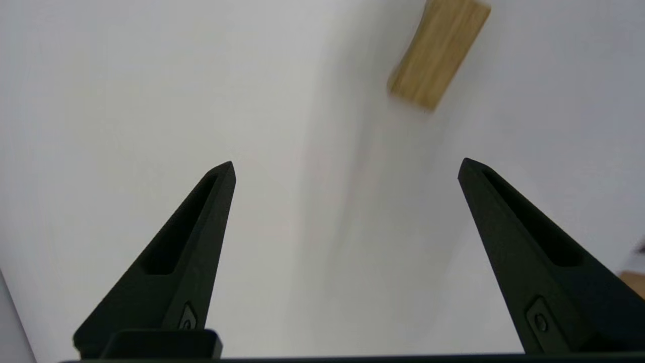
Now find how far the tan block located at (x=438, y=52) is from the surface at (x=22, y=148). Give it in inches.
13.4 in
Now find how far the surface at (x=529, y=286) is from the surface at (x=82, y=240). Give it in inches.
14.8 in
Now find how far the surface at (x=226, y=123) is from the surface at (x=448, y=128). Give it in inches.
6.3 in
Now find how far the surface at (x=459, y=316) is from the surface at (x=450, y=143). Give it in inches.
6.6 in
How far from the camera would you say the tan block located at (x=438, y=52) is, in inches?
6.8 in
camera to the surface at (x=459, y=316) distance pls
Give it in inches.
11.7 in
distance from camera to the surface at (x=82, y=240), in inches?
12.5 in
How far away does the surface at (x=226, y=123) sit from the point where this was shot, in inches?
9.5 in
